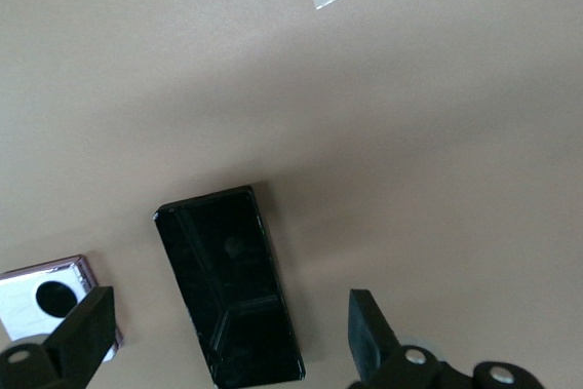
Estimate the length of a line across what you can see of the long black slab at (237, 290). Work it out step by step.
True span: about 7.2 cm
Edges: (187, 308), (278, 276)
Span in pixels = sqrt((278 - 187)^2 + (308 - 276)^2) = 96 px
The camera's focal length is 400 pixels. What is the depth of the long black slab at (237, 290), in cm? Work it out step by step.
Depth = focal length * true span / span in pixels = 400 * 7.2 / 96 = 30.0 cm
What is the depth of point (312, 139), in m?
0.26
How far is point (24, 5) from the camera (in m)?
0.25
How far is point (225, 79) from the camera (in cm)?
25.2
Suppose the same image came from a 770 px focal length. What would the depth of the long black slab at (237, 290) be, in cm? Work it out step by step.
Depth = focal length * true span / span in pixels = 770 * 7.2 / 96 = 57.8 cm
